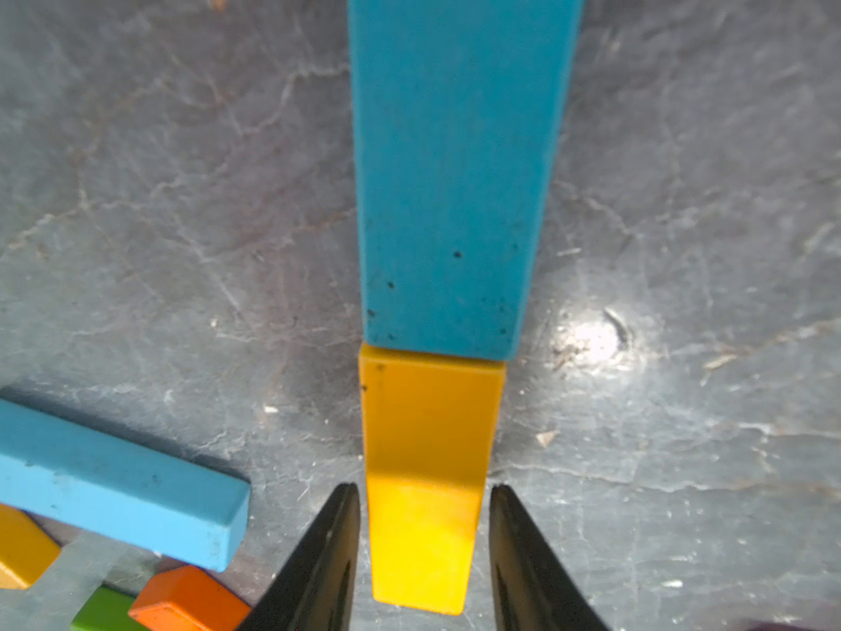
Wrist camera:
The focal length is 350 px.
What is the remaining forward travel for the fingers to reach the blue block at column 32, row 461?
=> About 0.4 inches
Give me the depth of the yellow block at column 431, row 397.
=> About 2.8 inches
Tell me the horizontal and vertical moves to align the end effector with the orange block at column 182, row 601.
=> 3.7 inches left; 2.9 inches down
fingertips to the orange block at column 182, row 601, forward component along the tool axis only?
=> About 0.5 inches
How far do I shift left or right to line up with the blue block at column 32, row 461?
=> 4.5 inches left
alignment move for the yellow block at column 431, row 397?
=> 0.1 inches right; 1.6 inches up
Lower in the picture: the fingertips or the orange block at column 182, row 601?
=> The orange block at column 182, row 601
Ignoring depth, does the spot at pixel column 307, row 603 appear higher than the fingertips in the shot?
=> No
